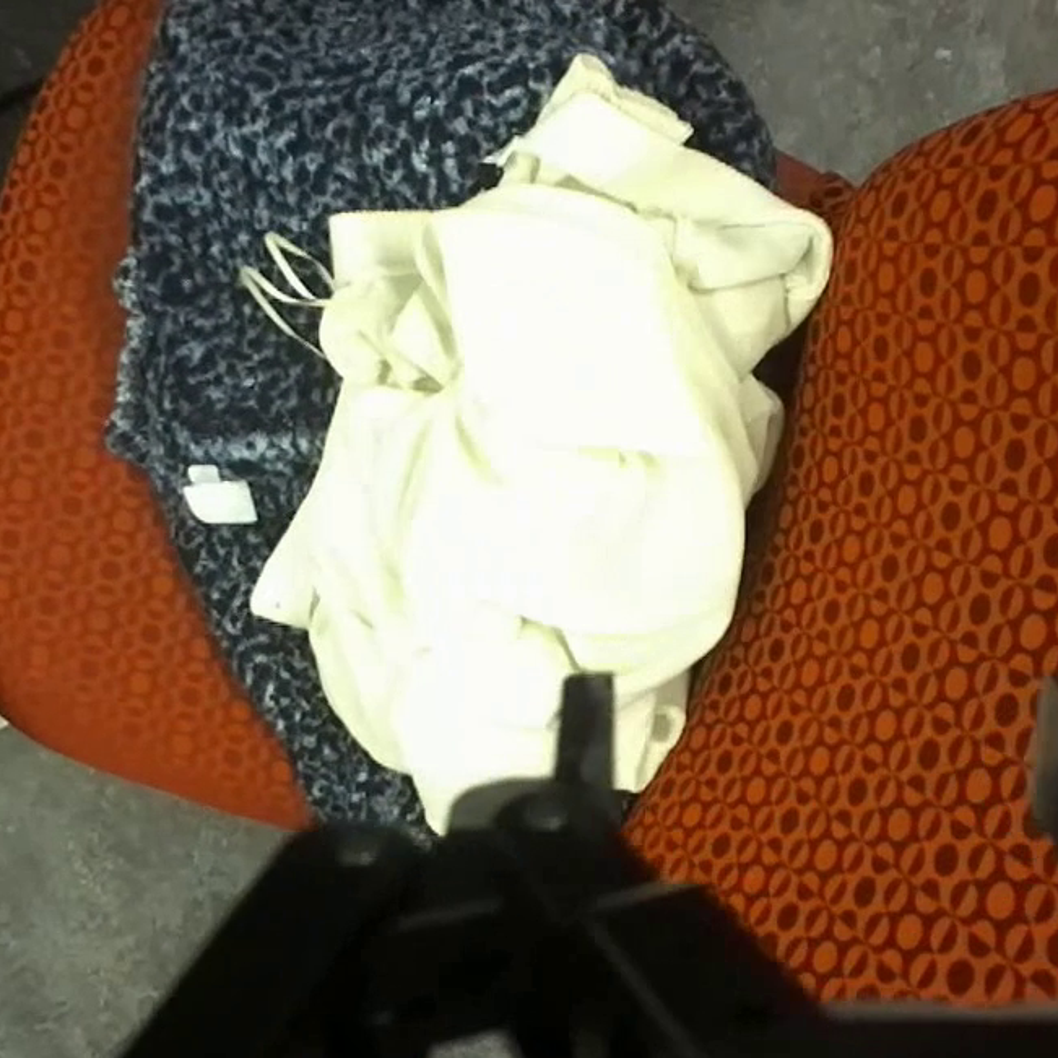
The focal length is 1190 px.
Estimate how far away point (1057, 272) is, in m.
0.414
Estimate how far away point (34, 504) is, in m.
0.703
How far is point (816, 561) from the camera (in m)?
0.556
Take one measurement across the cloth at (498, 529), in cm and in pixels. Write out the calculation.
Real size ≈ 35.4 cm
Opposite edges: (422, 802), (623, 89)
Size in the image = sqrt((623 - 422)^2 + (802 - 89)^2) = 741 px
